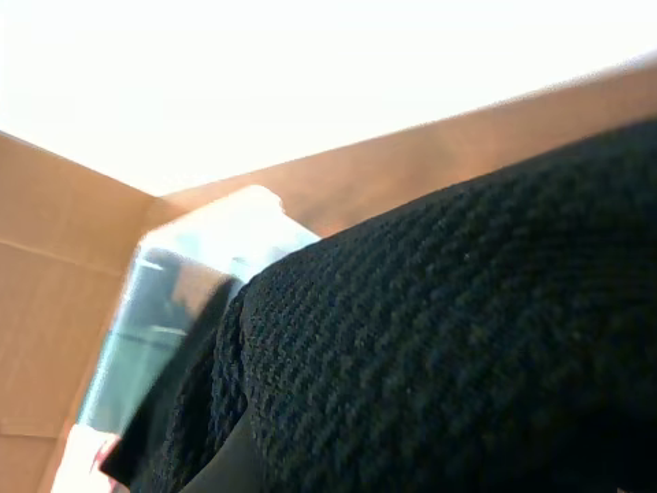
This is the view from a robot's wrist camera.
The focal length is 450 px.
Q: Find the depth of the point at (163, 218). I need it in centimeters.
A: 95.3 centimeters
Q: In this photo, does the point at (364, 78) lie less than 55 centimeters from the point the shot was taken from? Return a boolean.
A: True
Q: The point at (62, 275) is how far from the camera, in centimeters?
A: 99.6 centimeters
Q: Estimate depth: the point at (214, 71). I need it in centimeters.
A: 45.0 centimeters
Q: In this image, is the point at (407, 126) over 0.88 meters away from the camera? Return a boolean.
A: False
